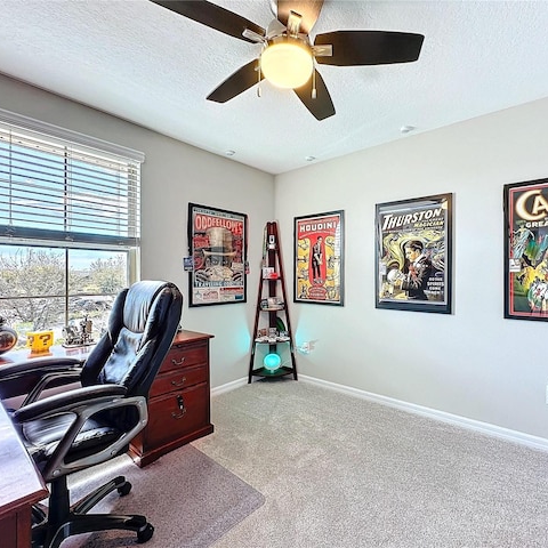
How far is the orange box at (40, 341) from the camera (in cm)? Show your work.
Opposite edges: (27, 342), (53, 342)
Physical size: about 17.3 cm
Apparent size = 53 - 27 = 26 px
Focal length: about 320 px
Depth = focal length * physical size / apparent size = 320 * 17.3 / 26 = 212.9 cm
